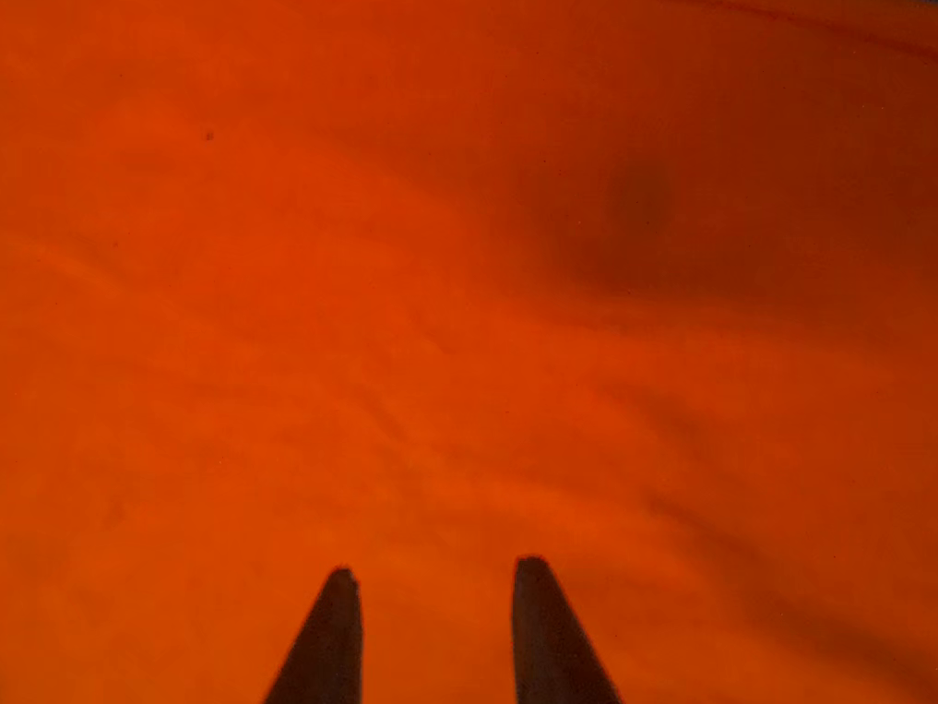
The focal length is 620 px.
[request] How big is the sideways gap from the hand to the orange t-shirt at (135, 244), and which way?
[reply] Left 6.8 cm
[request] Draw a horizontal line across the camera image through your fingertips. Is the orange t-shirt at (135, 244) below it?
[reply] No
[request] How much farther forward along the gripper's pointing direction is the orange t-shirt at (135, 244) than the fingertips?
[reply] 7.7 cm
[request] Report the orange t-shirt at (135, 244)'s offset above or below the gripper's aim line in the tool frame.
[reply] Up 2.3 cm
